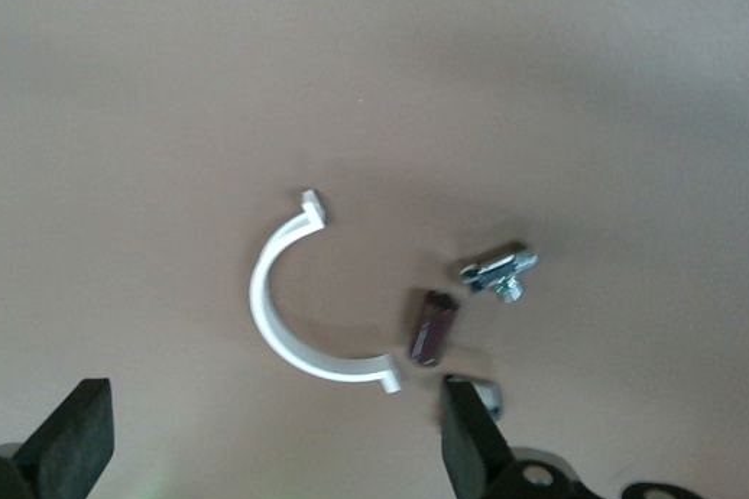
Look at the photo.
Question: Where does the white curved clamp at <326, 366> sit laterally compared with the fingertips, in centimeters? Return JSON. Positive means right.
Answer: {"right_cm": 2.2}

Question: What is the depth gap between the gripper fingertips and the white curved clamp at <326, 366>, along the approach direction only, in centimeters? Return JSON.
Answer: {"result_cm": 32.8}

